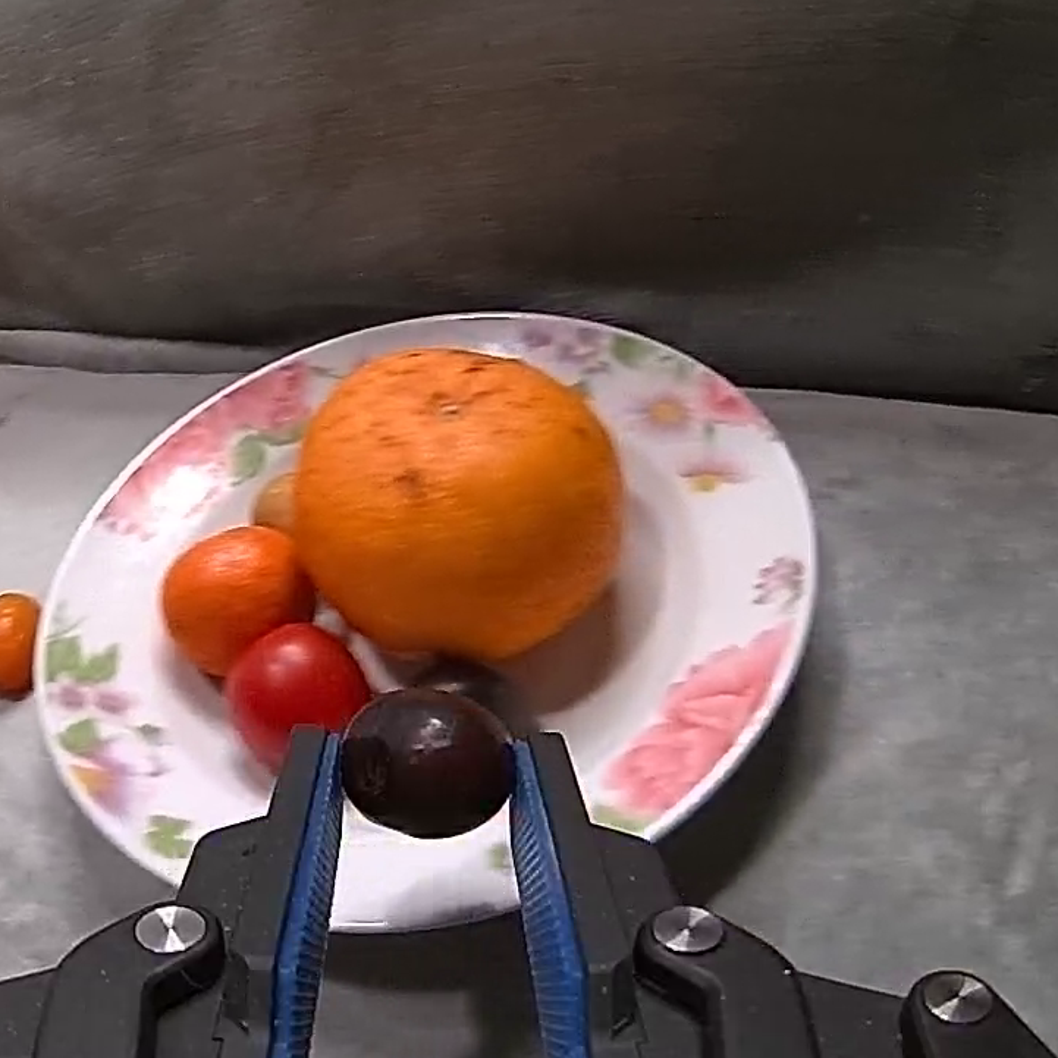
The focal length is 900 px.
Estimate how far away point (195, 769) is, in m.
0.18
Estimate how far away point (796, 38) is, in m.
0.18
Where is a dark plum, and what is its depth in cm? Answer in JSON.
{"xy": [426, 766], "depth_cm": 11.3}
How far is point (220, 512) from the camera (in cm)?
24.4
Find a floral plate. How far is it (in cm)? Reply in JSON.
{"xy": [719, 514], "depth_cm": 19.7}
